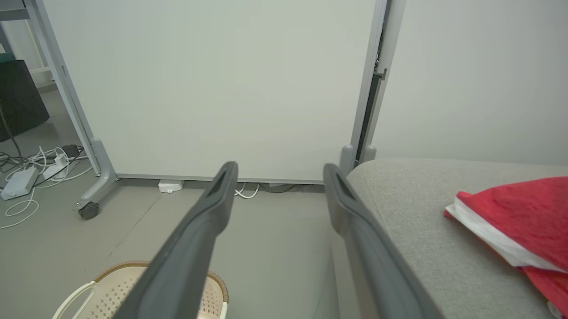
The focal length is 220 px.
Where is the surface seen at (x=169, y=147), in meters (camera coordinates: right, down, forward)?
(-0.418, -0.044, 0.806)

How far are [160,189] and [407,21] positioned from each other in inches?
40.67

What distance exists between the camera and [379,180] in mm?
416

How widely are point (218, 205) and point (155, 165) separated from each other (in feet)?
2.978

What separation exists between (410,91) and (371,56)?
0.168m

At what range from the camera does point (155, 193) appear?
89.0 centimetres

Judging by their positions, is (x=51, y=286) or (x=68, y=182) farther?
(x=68, y=182)

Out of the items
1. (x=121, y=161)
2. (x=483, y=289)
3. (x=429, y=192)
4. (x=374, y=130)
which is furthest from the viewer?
(x=121, y=161)

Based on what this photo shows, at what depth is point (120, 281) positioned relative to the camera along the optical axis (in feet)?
1.511

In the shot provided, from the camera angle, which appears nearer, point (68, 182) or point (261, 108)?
point (261, 108)

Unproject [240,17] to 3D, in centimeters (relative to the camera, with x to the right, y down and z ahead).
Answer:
(-10.9, -38.5, 58.0)

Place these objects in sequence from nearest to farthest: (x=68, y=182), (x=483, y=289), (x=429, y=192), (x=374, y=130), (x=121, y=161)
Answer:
(x=483, y=289) < (x=429, y=192) < (x=374, y=130) < (x=121, y=161) < (x=68, y=182)

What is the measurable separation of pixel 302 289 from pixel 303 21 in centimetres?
71.9

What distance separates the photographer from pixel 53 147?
1.296 meters

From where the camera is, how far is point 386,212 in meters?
0.345

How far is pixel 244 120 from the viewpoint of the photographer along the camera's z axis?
73.4 cm

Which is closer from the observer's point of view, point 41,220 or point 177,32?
point 177,32

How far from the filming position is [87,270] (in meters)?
0.599

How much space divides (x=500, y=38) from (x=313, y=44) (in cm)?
51.3

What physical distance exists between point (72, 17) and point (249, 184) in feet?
2.604

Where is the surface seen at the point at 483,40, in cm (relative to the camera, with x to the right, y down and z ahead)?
(55.7, -32.5, 55.7)

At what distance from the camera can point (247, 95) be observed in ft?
2.267

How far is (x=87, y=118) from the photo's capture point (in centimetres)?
76.2
